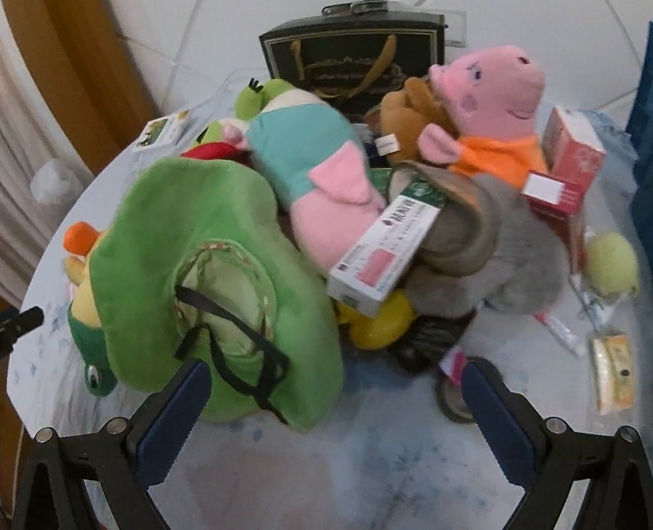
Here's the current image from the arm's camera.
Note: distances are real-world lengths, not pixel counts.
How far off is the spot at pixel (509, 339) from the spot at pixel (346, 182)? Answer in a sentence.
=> Measured point to point, the spot at pixel (346, 182) and the spot at pixel (509, 339) are 199 millimeters apart.
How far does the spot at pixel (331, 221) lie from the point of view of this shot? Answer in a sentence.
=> The camera depth at the spot at pixel (331, 221) is 212 millimeters.
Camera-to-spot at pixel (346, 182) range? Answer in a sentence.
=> From the lens, the spot at pixel (346, 182) is about 212 millimeters away.
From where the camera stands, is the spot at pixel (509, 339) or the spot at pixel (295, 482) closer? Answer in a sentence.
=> Weighing the spot at pixel (509, 339) against the spot at pixel (295, 482) for camera distance, the nearer is the spot at pixel (295, 482).
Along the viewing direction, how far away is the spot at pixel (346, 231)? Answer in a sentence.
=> The distance between the lens and the spot at pixel (346, 231) is 207 millimeters.
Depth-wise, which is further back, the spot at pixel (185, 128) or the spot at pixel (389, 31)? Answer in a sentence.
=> Out of the spot at pixel (185, 128) and the spot at pixel (389, 31), the one further from the camera is the spot at pixel (185, 128).
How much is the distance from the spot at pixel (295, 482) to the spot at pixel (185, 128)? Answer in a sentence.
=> A straight line from the spot at pixel (295, 482) to the spot at pixel (185, 128) would be 671 millimeters long.
